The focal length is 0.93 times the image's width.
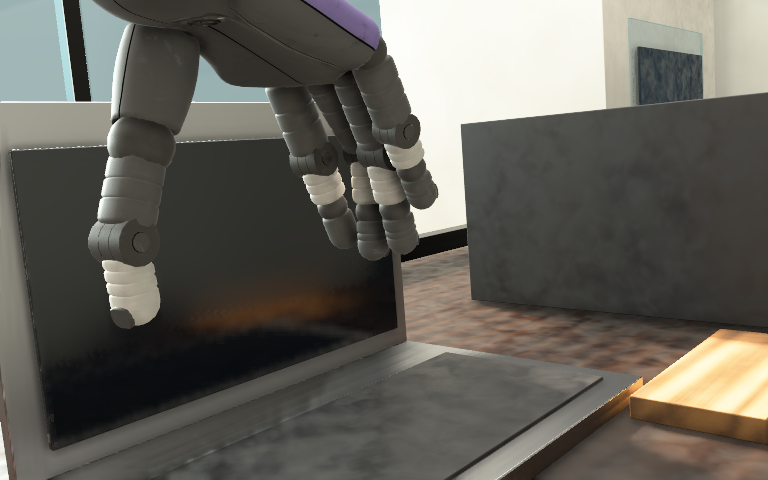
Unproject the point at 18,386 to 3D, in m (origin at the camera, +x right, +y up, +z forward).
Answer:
(-0.321, -0.129, 0.628)

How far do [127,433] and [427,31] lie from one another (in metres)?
1.894

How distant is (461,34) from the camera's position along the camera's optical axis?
2.254m

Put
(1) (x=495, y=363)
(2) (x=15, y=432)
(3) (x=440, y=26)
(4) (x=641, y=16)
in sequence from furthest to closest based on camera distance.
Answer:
(3) (x=440, y=26) > (4) (x=641, y=16) > (1) (x=495, y=363) > (2) (x=15, y=432)

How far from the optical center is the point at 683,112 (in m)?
1.048

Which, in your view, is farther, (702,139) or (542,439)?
(702,139)

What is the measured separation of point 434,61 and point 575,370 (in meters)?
1.669

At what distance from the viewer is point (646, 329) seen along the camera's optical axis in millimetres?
1074

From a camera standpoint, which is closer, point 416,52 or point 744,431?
point 744,431

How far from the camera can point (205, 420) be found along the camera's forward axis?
77.1 cm

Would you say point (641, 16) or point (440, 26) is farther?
point (440, 26)

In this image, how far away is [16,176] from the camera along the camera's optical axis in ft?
2.010

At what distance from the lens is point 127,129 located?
0.787 feet

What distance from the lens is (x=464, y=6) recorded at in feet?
7.323

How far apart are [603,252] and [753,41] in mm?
2133

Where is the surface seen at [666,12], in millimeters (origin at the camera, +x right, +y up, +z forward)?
(905, 729, 2289)

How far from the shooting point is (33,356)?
0.637m

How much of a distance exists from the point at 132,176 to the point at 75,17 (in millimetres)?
2375

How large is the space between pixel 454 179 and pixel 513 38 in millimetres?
483

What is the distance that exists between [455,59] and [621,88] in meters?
0.529

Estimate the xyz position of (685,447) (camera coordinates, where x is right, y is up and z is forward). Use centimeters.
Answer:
(28.1, -19.3, 66.5)

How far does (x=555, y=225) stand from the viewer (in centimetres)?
121.2

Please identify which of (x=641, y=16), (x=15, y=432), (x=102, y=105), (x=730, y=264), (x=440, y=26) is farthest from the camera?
(x=440, y=26)
